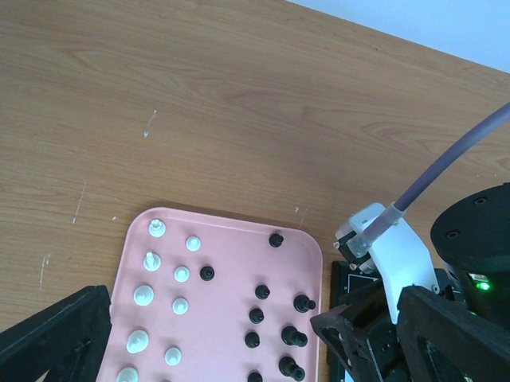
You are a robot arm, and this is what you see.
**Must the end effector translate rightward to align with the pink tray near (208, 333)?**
no

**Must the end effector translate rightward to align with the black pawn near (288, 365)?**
yes

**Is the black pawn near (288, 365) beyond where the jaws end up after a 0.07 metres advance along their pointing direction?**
yes

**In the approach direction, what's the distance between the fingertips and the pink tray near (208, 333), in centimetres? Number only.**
15.8

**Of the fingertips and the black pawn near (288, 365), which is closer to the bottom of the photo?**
the black pawn near (288, 365)

